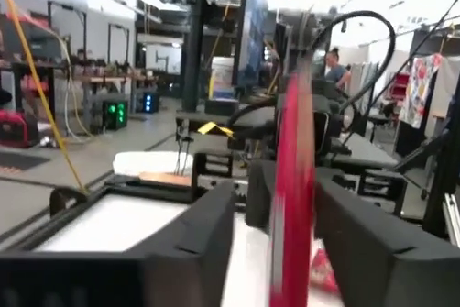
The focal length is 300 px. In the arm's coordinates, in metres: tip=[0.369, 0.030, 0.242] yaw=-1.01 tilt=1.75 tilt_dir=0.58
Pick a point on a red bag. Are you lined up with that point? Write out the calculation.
Red bag: pixel (294, 188)
Going straight down, the gripper lands at: (275, 196)
Error right in the image ≈ 0.004 m
Error up in the image ≈ -0.010 m (measured parallel to the ground, though from here the point appears above the landing spot)
Image right, in the arm's axes = (cos(yaw), sin(yaw)) = (cos(-1.01), sin(-1.01)) = (0.532, -0.847)
Image up, in the arm's axes = (-sin(yaw), cos(yaw)) = (0.847, 0.532)
Move = error right · image right + error up · image up = 0.004 · (0.532, -0.847) + (-0.010) · (0.847, 0.532) = (-0.006, -0.009) m
Goal = tip + move = (0.369, 0.030) + (-0.006, -0.009) = (0.363, 0.021) m
Distance to move = √((-0.006)² + (-0.009)²) = 0.011 m
Lined up (within 0.02 m)? 0.011 < 0.02, so yes
